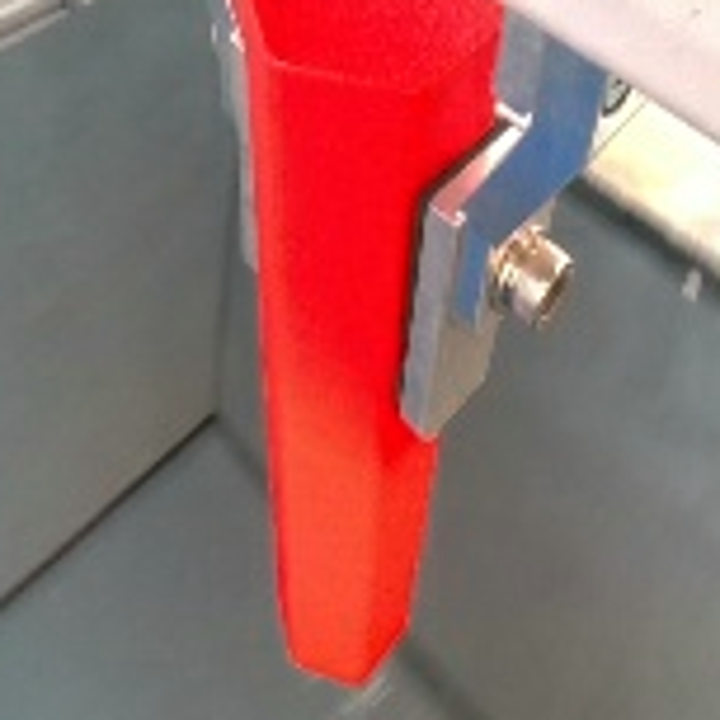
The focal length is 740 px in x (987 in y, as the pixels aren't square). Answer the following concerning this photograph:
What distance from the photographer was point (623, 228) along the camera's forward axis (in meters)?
0.380

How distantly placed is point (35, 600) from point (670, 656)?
1.142 feet

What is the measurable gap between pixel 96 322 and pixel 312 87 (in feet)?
1.216

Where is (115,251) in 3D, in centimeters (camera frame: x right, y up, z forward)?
(-15.3, 5.0, 45.7)

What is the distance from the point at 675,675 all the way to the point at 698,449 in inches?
3.18

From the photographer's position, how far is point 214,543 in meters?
0.448

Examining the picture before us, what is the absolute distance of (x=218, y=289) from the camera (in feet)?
1.643

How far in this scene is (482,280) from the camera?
0.124m

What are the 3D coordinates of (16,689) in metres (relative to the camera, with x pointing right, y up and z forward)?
(-0.192, -0.138, 0.388)

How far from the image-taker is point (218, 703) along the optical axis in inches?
15.47

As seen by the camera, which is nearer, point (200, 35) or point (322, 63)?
point (322, 63)

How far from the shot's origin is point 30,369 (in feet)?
1.397

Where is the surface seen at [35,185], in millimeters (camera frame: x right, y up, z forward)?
(-191, 77, 430)

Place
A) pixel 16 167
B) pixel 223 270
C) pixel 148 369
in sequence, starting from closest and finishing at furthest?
pixel 16 167 → pixel 148 369 → pixel 223 270

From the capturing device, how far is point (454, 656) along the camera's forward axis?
0.397 metres

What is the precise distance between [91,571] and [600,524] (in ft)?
0.956

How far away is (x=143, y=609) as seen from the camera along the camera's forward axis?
42.1 centimetres

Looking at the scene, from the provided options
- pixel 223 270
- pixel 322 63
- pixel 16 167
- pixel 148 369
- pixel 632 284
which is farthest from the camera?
pixel 223 270

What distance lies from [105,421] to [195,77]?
0.576 feet

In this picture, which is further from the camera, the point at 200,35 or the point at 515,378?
the point at 200,35

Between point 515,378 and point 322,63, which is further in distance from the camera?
point 515,378

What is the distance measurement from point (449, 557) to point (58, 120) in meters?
0.298

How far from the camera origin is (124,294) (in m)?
0.461
